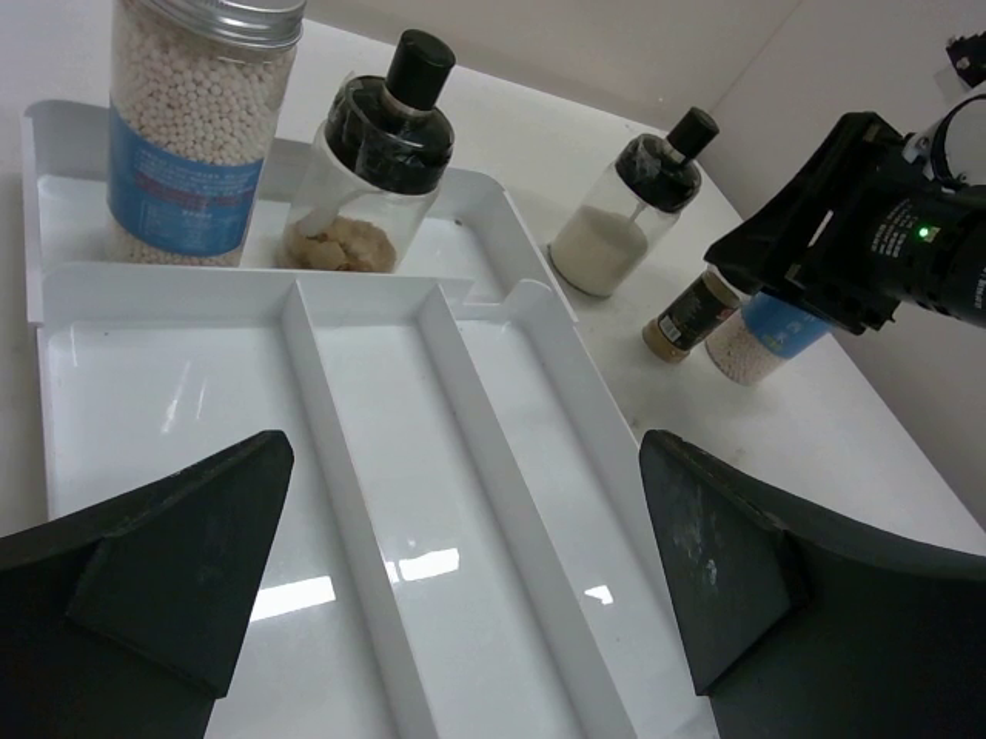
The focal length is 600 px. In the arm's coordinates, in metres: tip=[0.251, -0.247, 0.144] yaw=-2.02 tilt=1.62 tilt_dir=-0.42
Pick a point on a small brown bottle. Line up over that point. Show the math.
Small brown bottle: at (686, 313)
Going straight down, the gripper lands at: (315, 619)
Error right in the picture ≈ 0.216 m
Error up in the picture ≈ 0.244 m
Picture right, in the arm's axes = (cos(yaw), sin(yaw)) = (cos(-2.02), sin(-2.02)) = (-0.434, -0.901)
Picture up, in the arm's axes = (-sin(yaw), cos(yaw)) = (0.901, -0.434)
Move = error right × picture right + error up × picture up = 0.216 × (-0.434, -0.901) + 0.244 × (0.901, -0.434) = (0.126, -0.301) m
New position = tip + move = (0.251, -0.247) + (0.126, -0.301) = (0.377, -0.548) m
Length of the move = √(0.126² + (-0.301)²) = 0.326 m
Already lined up (within 0.02 m)? 0.326 ≥ 0.02, so no
